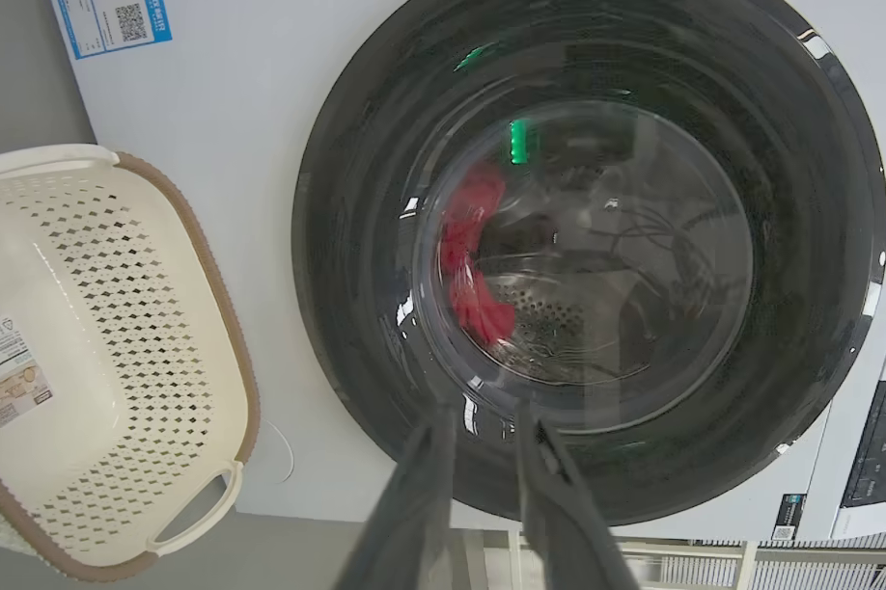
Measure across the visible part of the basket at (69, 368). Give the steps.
Physical span ≈ 26.6 cm
Edges: (69, 145), (69, 576)
Span in the image = 576 - 145 = 431 px
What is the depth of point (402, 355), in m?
0.406
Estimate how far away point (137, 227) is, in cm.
38.0
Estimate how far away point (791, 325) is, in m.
0.351
